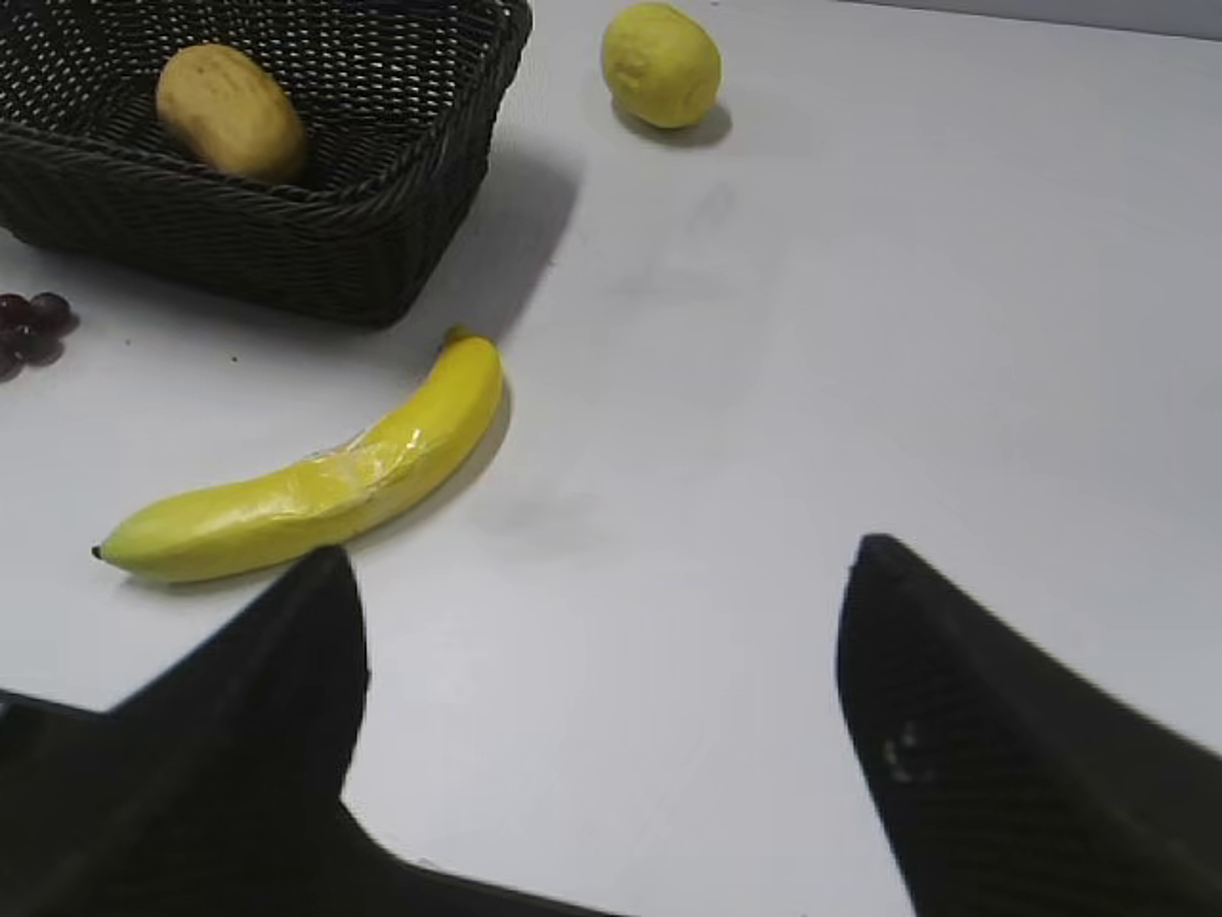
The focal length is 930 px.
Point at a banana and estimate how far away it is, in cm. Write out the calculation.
Pixel: (226, 530)
Edges: (155, 578), (502, 378)
Span in the image = sqrt((502 - 155)^2 + (578 - 378)^2) = 401 px
Physical span ≈ 16.0 cm
Distance from the camera = focal length * physical span / span in the image = 930 * 16.0 / 401 = 37.1 cm
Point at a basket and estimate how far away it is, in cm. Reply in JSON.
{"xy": [396, 85], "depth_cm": 52.6}
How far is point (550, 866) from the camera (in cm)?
31.2
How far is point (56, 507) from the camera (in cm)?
40.5
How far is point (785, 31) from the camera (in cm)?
62.2
